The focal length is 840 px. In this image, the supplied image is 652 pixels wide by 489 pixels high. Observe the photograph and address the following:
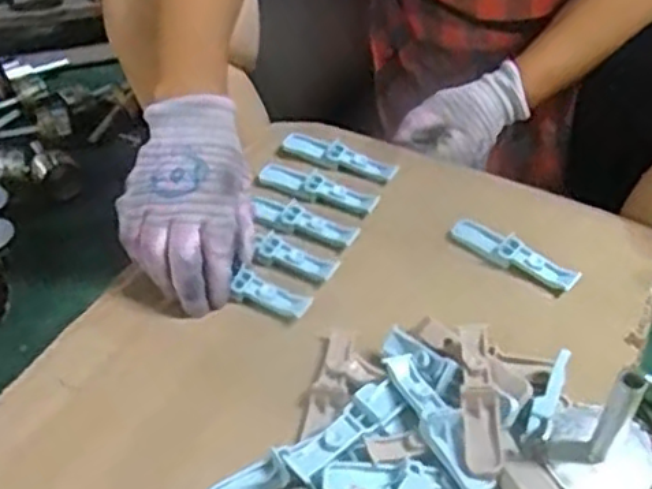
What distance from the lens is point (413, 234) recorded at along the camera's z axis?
2.099 ft

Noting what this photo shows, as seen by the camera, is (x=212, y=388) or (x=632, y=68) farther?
(x=632, y=68)

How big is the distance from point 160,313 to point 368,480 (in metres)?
0.205

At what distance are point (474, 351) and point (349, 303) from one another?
11.3cm

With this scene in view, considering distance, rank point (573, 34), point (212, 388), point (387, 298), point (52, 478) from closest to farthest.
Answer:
point (52, 478) → point (212, 388) → point (387, 298) → point (573, 34)

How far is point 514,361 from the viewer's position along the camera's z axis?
53.7 cm

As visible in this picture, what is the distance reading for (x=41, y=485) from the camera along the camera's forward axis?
474 millimetres

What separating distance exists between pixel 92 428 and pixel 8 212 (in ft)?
2.235

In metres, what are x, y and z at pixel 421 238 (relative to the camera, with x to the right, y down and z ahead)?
(0.073, -0.005, 0.636)

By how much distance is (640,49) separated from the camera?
75.1cm

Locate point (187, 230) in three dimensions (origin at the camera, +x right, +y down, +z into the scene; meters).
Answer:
(-0.090, -0.009, 0.546)

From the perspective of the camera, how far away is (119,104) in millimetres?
1230

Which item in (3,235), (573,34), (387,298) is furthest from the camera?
(3,235)

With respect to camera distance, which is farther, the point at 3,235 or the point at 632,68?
the point at 3,235

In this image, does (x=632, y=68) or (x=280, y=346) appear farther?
(x=632, y=68)

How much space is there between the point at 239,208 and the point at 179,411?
145 mm

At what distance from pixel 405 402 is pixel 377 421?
0.024 metres

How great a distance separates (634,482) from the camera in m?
0.431

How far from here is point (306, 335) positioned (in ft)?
1.846

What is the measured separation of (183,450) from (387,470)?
122mm

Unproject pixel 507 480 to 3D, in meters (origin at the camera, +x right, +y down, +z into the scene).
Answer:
(0.096, 0.124, 0.442)

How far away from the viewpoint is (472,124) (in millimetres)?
735

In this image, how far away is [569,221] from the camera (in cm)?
64.9
